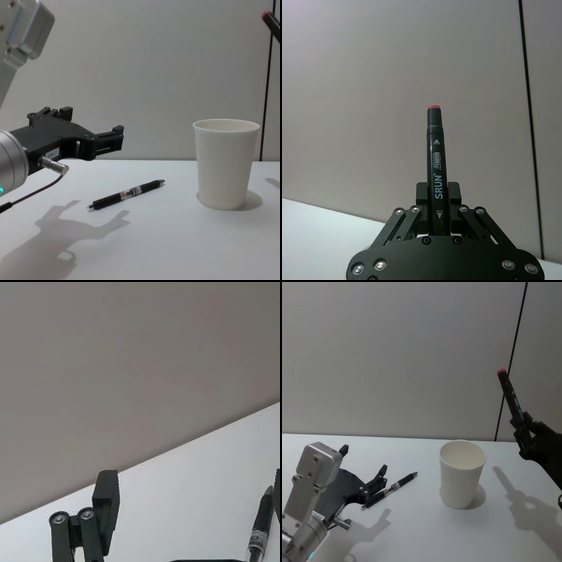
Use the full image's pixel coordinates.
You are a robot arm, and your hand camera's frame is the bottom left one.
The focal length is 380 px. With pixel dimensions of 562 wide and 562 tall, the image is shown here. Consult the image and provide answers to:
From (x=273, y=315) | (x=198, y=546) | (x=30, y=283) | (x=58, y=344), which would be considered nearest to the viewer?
(x=198, y=546)

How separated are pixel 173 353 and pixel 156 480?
0.444 ft

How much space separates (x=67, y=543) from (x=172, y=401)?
0.289 meters

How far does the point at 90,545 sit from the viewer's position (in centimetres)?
15.2

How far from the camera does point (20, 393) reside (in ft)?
1.223

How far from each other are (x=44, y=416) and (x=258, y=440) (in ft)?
0.735

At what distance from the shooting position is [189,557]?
0.978 feet

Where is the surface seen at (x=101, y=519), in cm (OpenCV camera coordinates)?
(-1.5, 4.0, 16.2)

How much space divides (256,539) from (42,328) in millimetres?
259

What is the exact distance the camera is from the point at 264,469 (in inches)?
14.12

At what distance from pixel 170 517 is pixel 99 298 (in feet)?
0.701

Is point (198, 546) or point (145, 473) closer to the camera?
point (198, 546)

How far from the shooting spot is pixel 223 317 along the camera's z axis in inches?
16.06

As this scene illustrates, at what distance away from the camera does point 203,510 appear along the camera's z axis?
33.8 centimetres

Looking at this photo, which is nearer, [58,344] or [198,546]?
[198,546]

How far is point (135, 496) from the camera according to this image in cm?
38.4

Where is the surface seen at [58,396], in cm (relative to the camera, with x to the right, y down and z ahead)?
(-7.9, -2.6, 38.5)

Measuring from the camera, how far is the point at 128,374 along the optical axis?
0.399 metres

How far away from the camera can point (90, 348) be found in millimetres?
377

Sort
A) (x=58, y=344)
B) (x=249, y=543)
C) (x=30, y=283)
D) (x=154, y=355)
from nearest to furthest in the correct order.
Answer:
(x=249, y=543)
(x=30, y=283)
(x=58, y=344)
(x=154, y=355)

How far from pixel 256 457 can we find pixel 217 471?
43mm

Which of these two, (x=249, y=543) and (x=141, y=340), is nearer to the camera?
(x=249, y=543)

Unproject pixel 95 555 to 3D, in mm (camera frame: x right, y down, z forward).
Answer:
(-17, 51, 149)
